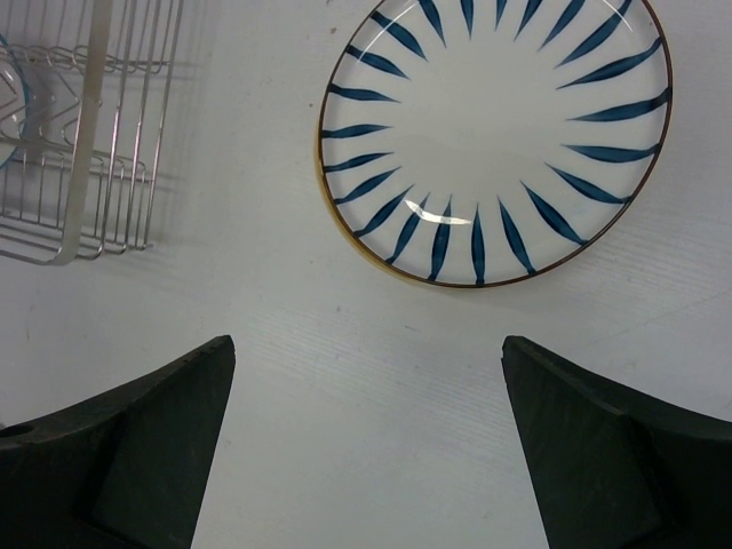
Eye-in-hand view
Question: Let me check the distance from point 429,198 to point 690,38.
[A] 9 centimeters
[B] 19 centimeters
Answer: [B] 19 centimeters

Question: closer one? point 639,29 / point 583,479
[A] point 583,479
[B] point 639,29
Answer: [A] point 583,479

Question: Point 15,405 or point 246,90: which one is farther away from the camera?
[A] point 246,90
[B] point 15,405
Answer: [B] point 15,405

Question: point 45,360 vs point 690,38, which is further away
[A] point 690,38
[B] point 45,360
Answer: [B] point 45,360

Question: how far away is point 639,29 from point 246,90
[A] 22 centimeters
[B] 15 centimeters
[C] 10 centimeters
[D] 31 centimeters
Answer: [D] 31 centimeters

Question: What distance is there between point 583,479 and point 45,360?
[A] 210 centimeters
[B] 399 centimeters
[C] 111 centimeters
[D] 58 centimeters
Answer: [D] 58 centimeters

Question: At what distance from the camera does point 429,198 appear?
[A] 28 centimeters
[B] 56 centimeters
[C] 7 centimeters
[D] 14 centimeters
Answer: [A] 28 centimeters

